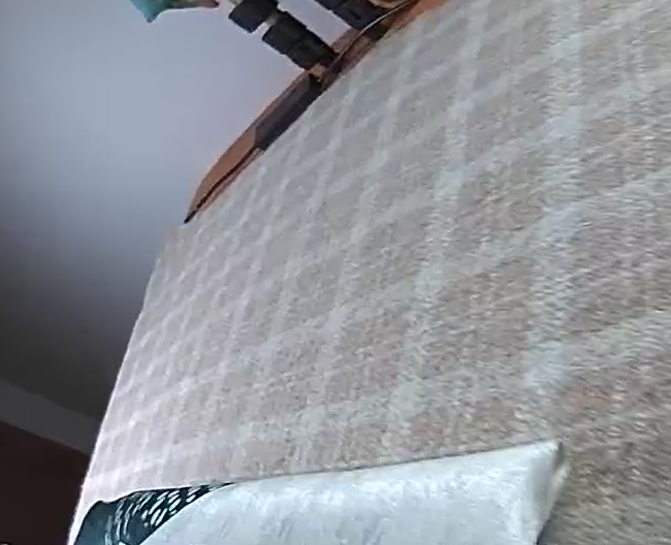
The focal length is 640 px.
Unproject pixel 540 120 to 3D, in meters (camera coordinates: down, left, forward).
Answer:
(-0.048, -0.060, 0.181)

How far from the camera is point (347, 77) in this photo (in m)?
0.36

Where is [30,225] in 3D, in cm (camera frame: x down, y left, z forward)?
(-7.8, 41.0, 78.9)

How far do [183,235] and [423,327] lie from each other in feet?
1.27

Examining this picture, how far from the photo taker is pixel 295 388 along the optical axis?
0.22 metres

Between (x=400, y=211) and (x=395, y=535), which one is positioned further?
(x=400, y=211)

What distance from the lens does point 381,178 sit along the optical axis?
0.25 meters

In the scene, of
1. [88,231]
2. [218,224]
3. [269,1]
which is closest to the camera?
[269,1]

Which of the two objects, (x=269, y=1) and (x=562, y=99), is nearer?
(x=562, y=99)

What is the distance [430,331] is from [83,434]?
1.64m

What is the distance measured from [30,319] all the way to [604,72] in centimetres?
110.3

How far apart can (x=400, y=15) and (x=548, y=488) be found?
0.997 ft

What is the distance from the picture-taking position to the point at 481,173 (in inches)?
7.53

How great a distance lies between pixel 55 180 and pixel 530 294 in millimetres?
668

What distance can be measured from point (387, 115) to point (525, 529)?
0.21 metres

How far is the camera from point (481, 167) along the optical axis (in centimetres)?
19.3

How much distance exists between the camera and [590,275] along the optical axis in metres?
0.14

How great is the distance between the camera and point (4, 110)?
59.6 cm

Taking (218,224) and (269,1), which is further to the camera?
(218,224)

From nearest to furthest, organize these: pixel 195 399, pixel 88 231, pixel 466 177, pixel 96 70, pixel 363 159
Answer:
pixel 466 177, pixel 363 159, pixel 195 399, pixel 96 70, pixel 88 231

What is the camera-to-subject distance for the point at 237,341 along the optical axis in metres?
0.30

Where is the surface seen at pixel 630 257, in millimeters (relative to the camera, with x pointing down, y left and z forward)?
(-5, -64, 129)

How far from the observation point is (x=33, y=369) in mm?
1324
